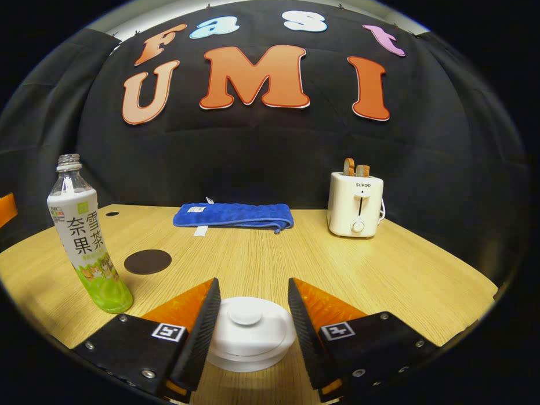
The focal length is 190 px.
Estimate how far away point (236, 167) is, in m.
0.648
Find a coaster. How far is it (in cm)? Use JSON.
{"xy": [145, 261], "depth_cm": 29.0}
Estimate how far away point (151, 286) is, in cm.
22.3
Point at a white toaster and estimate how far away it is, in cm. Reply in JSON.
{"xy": [354, 202], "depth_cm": 39.2}
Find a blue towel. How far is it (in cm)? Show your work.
Pixel: (220, 214)
Edges: (173, 217), (292, 218)
Apparent size = √((292 - 173)² + (218 - 217)²) = 119 px
Actual size ≈ 35.7 cm
Distance = focal length × actual size / apparent size = 190 × 35.7 / 119 = 57.0 cm
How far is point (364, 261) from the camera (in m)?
0.296
